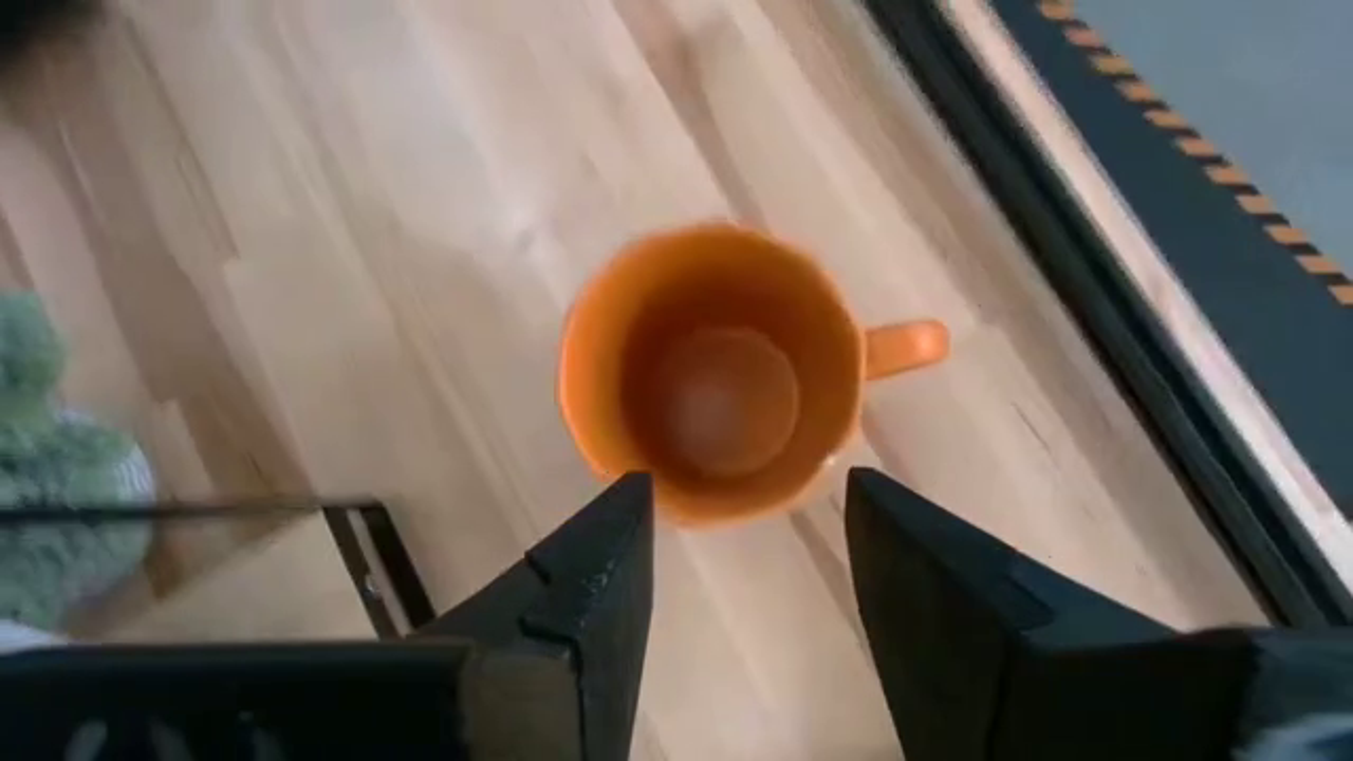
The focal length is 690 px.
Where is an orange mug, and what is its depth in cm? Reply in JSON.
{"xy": [721, 360], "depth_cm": 28.5}
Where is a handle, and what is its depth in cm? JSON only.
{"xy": [910, 345], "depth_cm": 20.2}
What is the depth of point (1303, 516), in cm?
24.8
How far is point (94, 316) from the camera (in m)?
0.32
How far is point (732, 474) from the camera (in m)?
0.28
